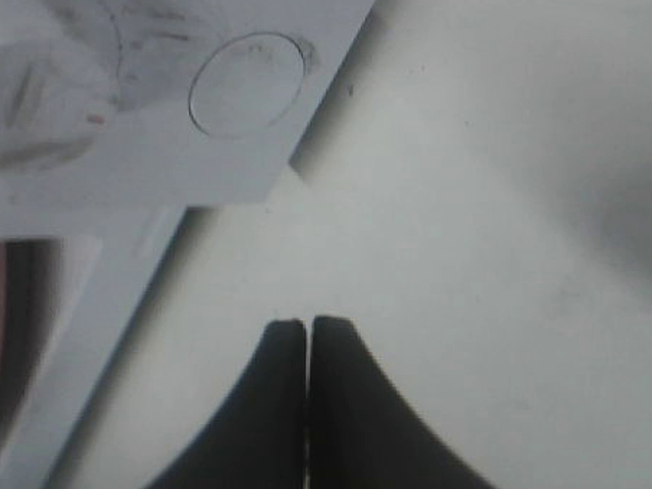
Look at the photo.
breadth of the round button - 3.5 cm
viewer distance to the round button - 19.9 cm
